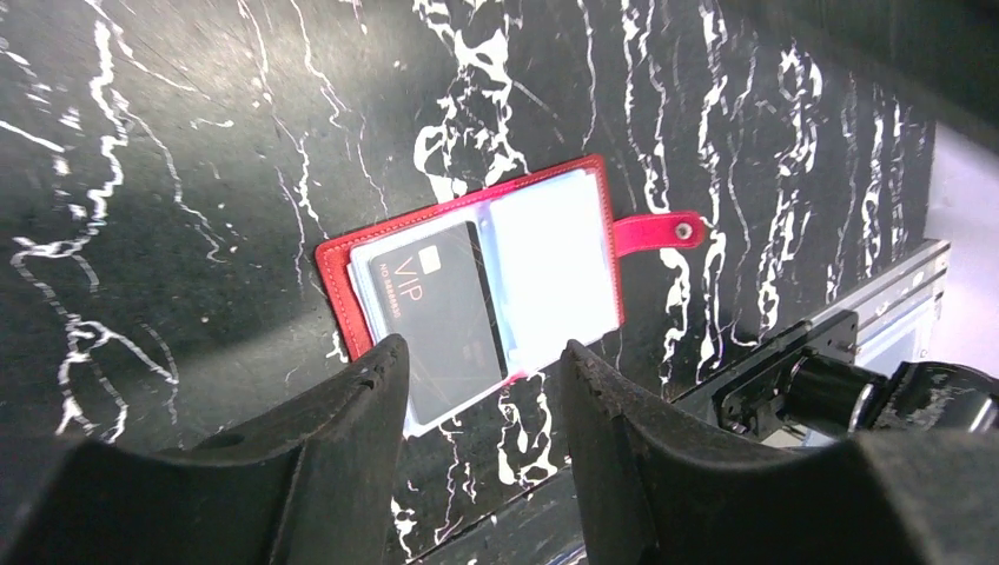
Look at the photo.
Find the distance between the dark card at (430, 320) and the camera.
(A) 13.3 centimetres (B) 70.9 centimetres (C) 40.6 centimetres (D) 23.2 centimetres
Answer:
(D) 23.2 centimetres
Looking at the image, does the dark card at (430, 320) sit to the right of the end effector?
(A) No (B) Yes
Answer:
(A) No
